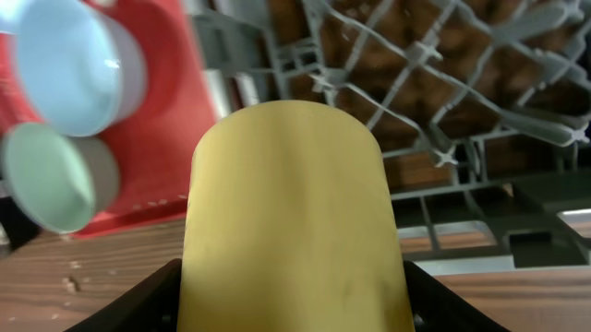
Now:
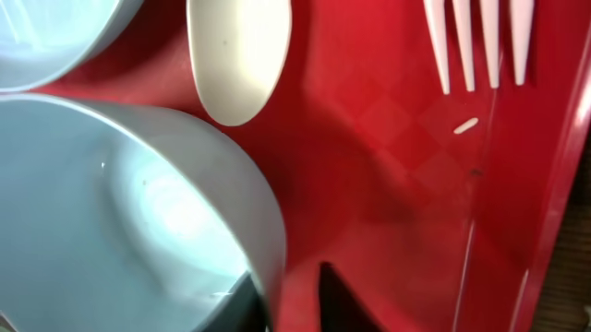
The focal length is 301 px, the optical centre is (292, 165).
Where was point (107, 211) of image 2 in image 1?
[78, 78]
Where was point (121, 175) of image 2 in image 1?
[80, 58]
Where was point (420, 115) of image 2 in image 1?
out of view
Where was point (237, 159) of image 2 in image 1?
[111, 20]
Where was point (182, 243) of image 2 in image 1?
[111, 83]
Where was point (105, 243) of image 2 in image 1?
[79, 93]
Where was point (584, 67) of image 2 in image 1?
out of view
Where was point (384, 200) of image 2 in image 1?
[168, 20]
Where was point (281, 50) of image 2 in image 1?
out of view
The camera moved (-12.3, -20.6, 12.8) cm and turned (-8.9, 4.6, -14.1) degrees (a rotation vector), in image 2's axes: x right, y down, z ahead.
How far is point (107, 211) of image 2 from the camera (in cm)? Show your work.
Match in image 1: (78, 78)
Lens distortion: small
With the camera's turn undone = (78, 78) rotated by (8.9, -4.6, 14.1) degrees = (59, -44)
Disparity in y = -44 - 211 = -255 px
Pixels from centre = -44 - 165 = -209 px
Depth = (focal length · move down - pixels from centre · move ahead) / disparity = (301 · (-20.6) - (-209) · 12.8) / (-255) = (-6200.6 - (-2675.2)) / (-255) = -3525.4 / (-255) = 13.8 cm
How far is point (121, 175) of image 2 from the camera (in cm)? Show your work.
Match in image 1: (80, 58)
Lens distortion: small
With the camera's turn undone = (80, 58) rotated by (8.9, -4.6, 14.1) degrees = (65, -68)
Disparity in y = -68 - 175 = -243 px
Pixels from centre = -68 - 165 = -233 px
Depth = (focal length · move down - pixels from centre · move ahead) / disparity = (301 · (-20.6) - (-233) · 12.8) / (-243) = (-6200.6 - (-2982.4)) / (-243) = -3218.2 / (-243) = 13.2 cm
